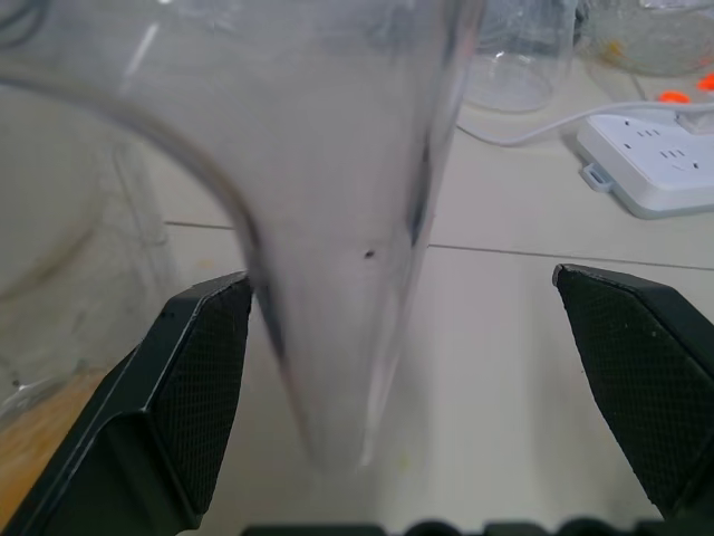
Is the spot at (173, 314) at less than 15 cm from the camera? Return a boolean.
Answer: True
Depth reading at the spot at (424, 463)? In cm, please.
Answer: 16.7 cm.
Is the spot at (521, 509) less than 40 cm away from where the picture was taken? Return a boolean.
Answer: True
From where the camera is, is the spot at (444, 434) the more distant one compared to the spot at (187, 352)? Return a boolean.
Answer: True
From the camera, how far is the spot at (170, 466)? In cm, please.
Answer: 6.2 cm.
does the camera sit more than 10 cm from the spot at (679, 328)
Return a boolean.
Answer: False
